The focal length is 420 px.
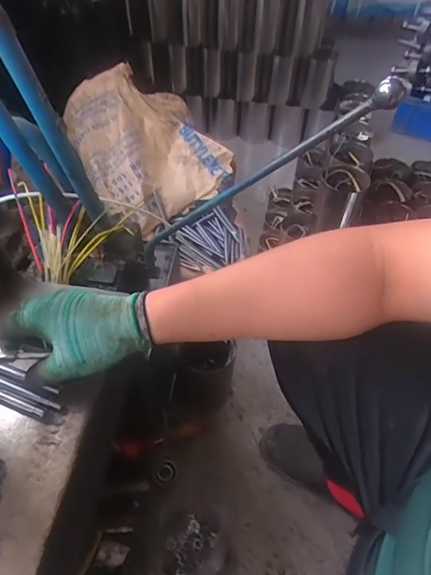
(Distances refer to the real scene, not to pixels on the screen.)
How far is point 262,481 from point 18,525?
54.1 centimetres

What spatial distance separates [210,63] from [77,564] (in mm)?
1510

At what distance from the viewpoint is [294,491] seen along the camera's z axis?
2.603ft

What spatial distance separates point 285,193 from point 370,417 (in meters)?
0.849

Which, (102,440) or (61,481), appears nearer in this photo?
(61,481)

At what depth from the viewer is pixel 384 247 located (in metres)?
0.395

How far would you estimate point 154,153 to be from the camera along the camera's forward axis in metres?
1.094

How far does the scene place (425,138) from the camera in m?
1.530

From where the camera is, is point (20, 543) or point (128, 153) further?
point (128, 153)

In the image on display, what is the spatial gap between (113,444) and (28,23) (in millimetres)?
1225

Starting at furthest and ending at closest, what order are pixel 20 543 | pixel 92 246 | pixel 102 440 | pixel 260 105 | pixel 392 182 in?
pixel 260 105
pixel 392 182
pixel 102 440
pixel 92 246
pixel 20 543

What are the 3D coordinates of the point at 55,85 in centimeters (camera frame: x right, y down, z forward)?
(-52.4, -66.1, 137.2)

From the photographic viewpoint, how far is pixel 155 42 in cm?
148.4

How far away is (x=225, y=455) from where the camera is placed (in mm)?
832

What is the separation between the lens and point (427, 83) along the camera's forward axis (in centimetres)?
144.9

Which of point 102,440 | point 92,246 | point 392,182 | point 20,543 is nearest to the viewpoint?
point 20,543

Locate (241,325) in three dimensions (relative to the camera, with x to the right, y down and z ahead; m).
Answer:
(0.026, 0.038, 0.419)

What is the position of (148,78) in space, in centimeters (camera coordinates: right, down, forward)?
(-23.9, -74.2, 148.8)

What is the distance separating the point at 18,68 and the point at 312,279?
39.4 centimetres

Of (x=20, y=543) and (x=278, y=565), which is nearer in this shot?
(x=20, y=543)

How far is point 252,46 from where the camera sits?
145.4 centimetres

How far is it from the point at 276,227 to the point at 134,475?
673 mm

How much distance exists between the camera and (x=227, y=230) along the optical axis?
108.6cm
